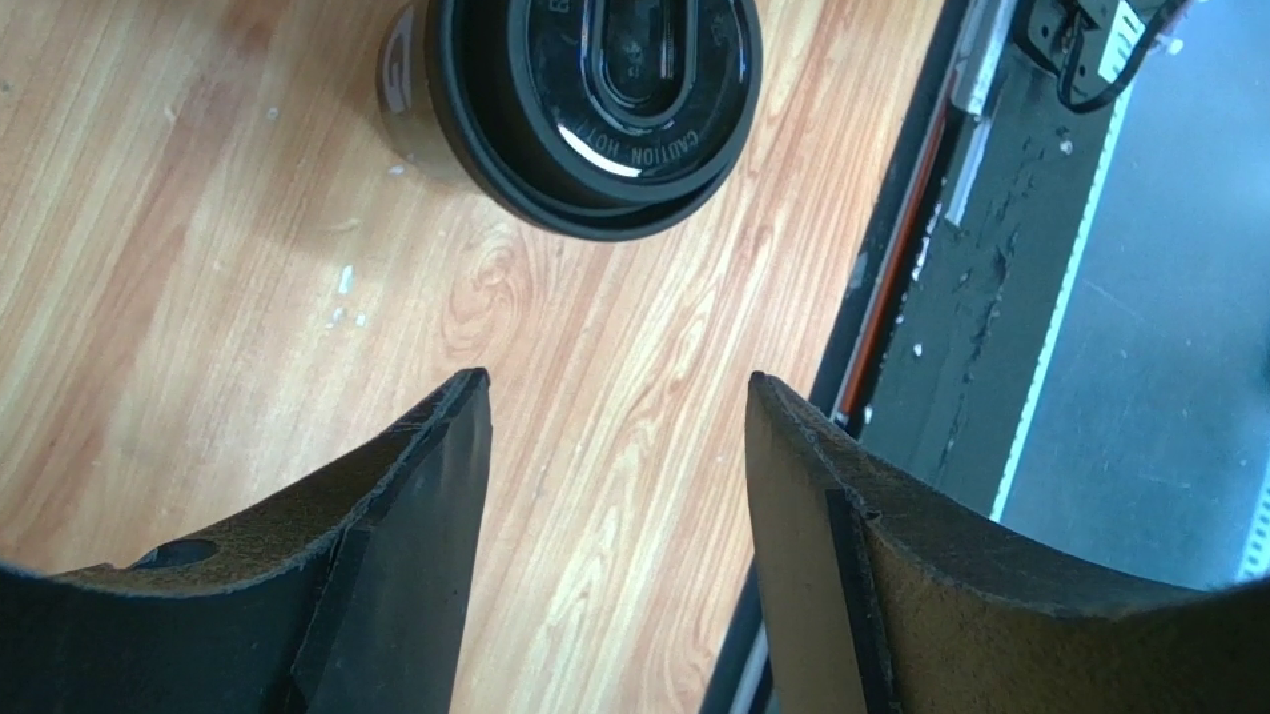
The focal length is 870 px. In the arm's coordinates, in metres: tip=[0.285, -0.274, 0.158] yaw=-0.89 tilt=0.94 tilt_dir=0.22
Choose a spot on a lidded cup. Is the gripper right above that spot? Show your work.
Lidded cup: at (594, 73)
Spot straight below the gripper: (375, 323)
Error right in the image ~ 0.019 m
Error up in the image ~ 0.065 m
Image right, in the arm's axes = (cos(yaw), sin(yaw)) = (cos(-0.89), sin(-0.89)) = (0.629, -0.777)
Image up, in the arm's axes = (-sin(yaw), cos(yaw)) = (0.777, 0.629)
Move = error right * image right + error up * image up = 0.019 * (0.629, -0.777) + 0.065 * (0.777, 0.629) = (0.062, 0.026) m
Goal = tip + move = (0.285, -0.274) + (0.062, 0.026) = (0.347, -0.248) m
Length of the move = sqrt(0.062**2 + 0.026**2) = 0.067 m
Lined up (within 0.02 m)? 0.067 >= 0.02, so no
